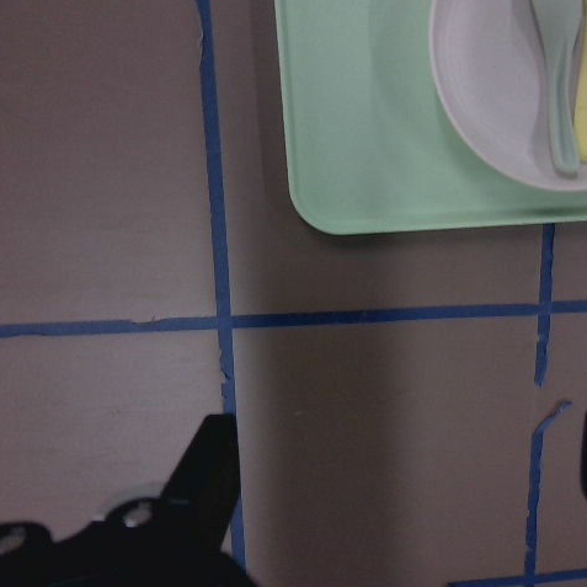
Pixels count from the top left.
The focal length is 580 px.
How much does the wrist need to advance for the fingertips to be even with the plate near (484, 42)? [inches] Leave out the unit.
10.3
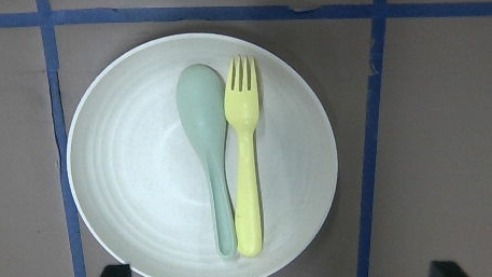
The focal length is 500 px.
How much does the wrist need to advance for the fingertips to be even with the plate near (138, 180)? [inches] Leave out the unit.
9.3
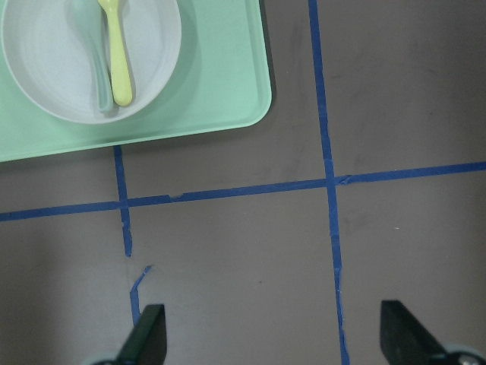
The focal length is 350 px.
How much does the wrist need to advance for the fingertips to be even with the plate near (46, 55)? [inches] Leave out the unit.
10.4
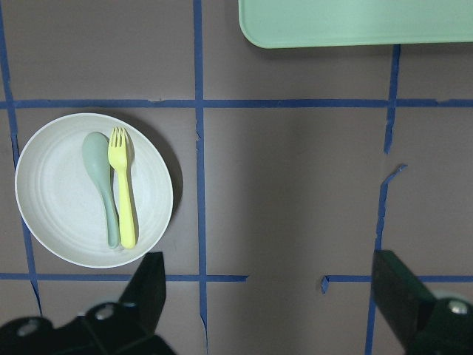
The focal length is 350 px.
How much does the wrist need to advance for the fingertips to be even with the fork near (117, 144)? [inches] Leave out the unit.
10.7
